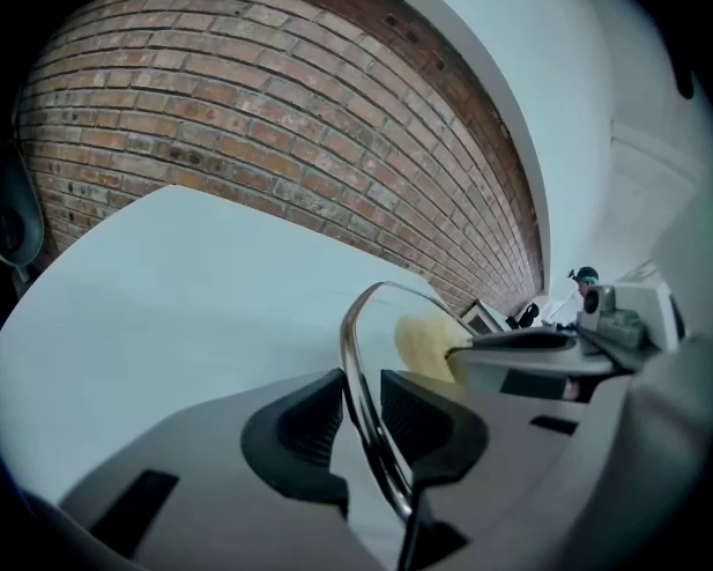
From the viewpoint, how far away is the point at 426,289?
22.97 inches

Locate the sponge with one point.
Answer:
(428, 341)

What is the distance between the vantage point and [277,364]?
142mm

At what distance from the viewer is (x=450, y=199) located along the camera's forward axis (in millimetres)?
596

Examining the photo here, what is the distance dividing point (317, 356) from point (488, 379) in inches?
5.92

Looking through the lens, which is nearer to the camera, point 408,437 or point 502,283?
point 408,437

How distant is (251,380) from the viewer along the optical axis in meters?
0.119

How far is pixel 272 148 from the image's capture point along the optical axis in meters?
0.358

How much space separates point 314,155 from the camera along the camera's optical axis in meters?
0.400

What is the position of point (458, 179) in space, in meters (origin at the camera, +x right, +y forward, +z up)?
(0.383, 0.548, 0.402)

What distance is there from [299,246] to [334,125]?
34.7cm

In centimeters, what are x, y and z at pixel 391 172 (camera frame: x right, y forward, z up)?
(10.6, 48.3, 35.0)

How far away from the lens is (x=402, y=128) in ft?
1.316

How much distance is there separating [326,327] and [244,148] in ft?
1.601

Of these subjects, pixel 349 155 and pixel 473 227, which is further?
pixel 473 227

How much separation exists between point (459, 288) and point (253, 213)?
1.133m

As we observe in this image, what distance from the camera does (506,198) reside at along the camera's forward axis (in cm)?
65.8

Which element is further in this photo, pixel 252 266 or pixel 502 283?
pixel 502 283
